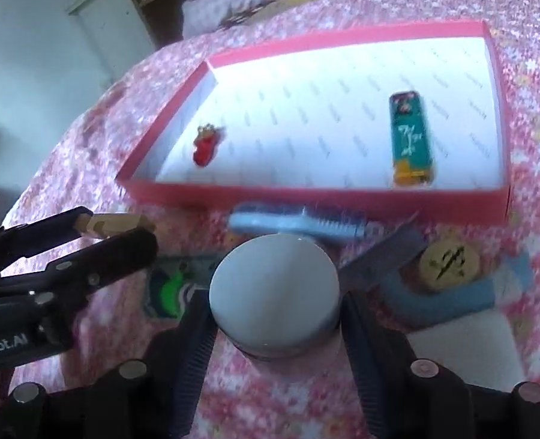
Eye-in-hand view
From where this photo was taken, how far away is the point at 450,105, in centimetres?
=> Measured from the camera, the point at 450,105 is 22.8 cm away.
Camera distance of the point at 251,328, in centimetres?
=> From the viewpoint of this photo, the point at 251,328 is 10.4 cm away.
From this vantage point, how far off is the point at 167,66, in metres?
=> From the lens, the point at 167,66 is about 0.566 m away.
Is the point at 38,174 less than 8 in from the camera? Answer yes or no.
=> No.
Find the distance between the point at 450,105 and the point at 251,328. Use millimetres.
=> The Euclidean distance from the point at 450,105 to the point at 251,328 measures 213 mm.
